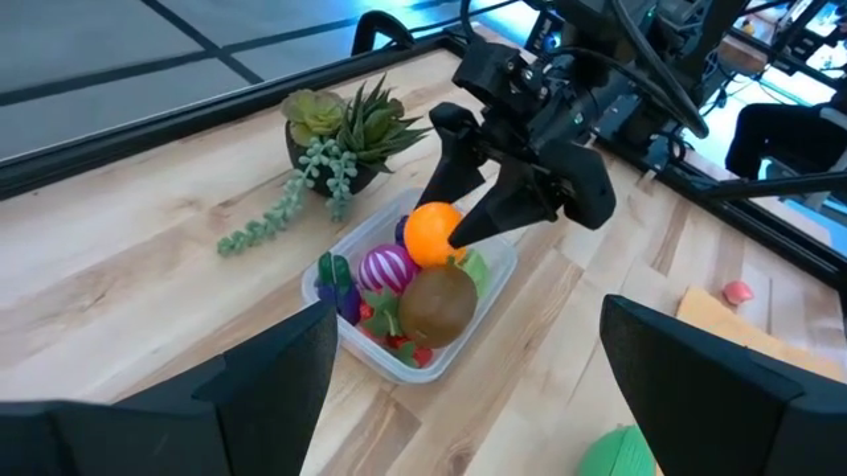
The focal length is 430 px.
Prompt: How much left-right adjustment before the fingers are lined up with the orange toy fruit (centimetres)?
Response: 0.7 to the left

Prompt: sideways and vertical correction to aim the gripper at the leafy green plant located at <312, 110> (centimetres)?
Response: 11.8 to the left / 3.5 up

Prompt: remaining end effector advance to the leafy green plant located at <312, 110> (centimetres)? Digits only.
Response: 32.0

